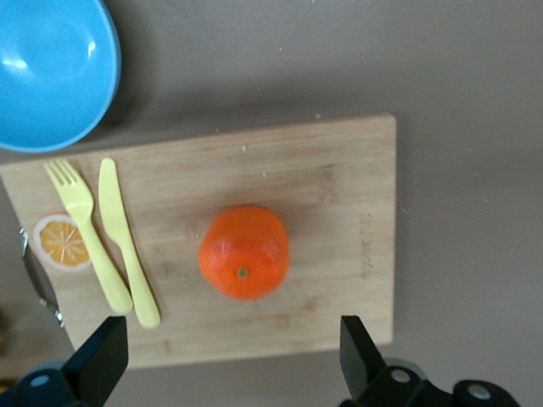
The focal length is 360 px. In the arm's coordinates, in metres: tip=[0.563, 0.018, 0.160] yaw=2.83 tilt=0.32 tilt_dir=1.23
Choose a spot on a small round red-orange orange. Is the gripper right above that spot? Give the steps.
Small round red-orange orange: at (243, 251)
Spot straight below the gripper: (246, 187)
Error right in the picture ≈ -0.001 m
Error up in the picture ≈ -0.028 m
Picture right, in the arm's axes = (cos(yaw), sin(yaw)) = (cos(2.83), sin(2.83)) = (-0.952, 0.307)
Picture up, in the arm's axes = (-sin(yaw), cos(yaw)) = (-0.307, -0.952)
Move = error right * picture right + error up * picture up = -0.001 * (-0.952, 0.307) + (-0.028) * (-0.307, -0.952) = (0.010, 0.026) m
Target = tip + move = (0.563, 0.018) + (0.010, 0.026) = (0.573, 0.044) m
Distance to move = sqrt(0.010^2 + 0.026^2) = 0.028 m
Lined up (within 0.02 m)? 0.028 >= 0.02, so no
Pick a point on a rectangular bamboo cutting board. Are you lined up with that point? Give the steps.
Rectangular bamboo cutting board: at (329, 192)
Spot straight below the gripper: (246, 187)
Error right in the picture ≈ 0.071 m
Error up in the picture ≈ -0.008 m
Picture right, in the arm's axes = (cos(yaw), sin(yaw)) = (cos(2.83), sin(2.83)) = (-0.952, 0.307)
Picture up, in the arm's axes = (-sin(yaw), cos(yaw)) = (-0.307, -0.952)
Move = error right * picture right + error up * picture up = 0.071 * (-0.952, 0.307) + (-0.008) * (-0.307, -0.952) = (-0.065, 0.029) m
Target = tip + move = (0.563, 0.018) + (-0.065, 0.029) = (0.498, 0.047) m
Distance to move = sqrt((-0.065)^2 + 0.029^2) = 0.071 m
Lined up (within 0.02 m)? 0.071 >= 0.02, so no
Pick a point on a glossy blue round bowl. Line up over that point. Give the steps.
Glossy blue round bowl: at (26, 48)
Spot straight below the gripper: (246, 187)
Error right in the picture ≈ -0.160 m
Error up in the picture ≈ 0.113 m
Picture right, in the arm's axes = (cos(yaw), sin(yaw)) = (cos(2.83), sin(2.83)) = (-0.952, 0.307)
Picture up, in the arm's axes = (-sin(yaw), cos(yaw)) = (-0.307, -0.952)
Move = error right * picture right + error up * picture up = -0.160 * (-0.952, 0.307) + 0.113 * (-0.307, -0.952) = (0.118, -0.157) m
Target = tip + move = (0.563, 0.018) + (0.118, -0.157) = (0.681, -0.139) m
Distance to move = sqrt(0.118^2 + (-0.157)^2) = 0.196 m
Lined up before moving (within 0.02 m)? 0.196 >= 0.02, so no
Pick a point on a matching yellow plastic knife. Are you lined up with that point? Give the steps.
Matching yellow plastic knife: at (127, 242)
Spot straight below the gripper: (246, 187)
Error right in the picture ≈ -0.108 m
Error up in the picture ≈ -0.050 m
Picture right, in the arm's axes = (cos(yaw), sin(yaw)) = (cos(2.83), sin(2.83)) = (-0.952, 0.307)
Picture up, in the arm's axes = (-sin(yaw), cos(yaw)) = (-0.307, -0.952)
Move = error right * picture right + error up * picture up = -0.108 * (-0.952, 0.307) + (-0.050) * (-0.307, -0.952) = (0.118, 0.014) m
Target = tip + move = (0.563, 0.018) + (0.118, 0.014) = (0.681, 0.032) m
Distance to move = sqrt(0.118^2 + 0.014^2) = 0.119 m
Lined up (within 0.02 m)? 0.119 >= 0.02, so no
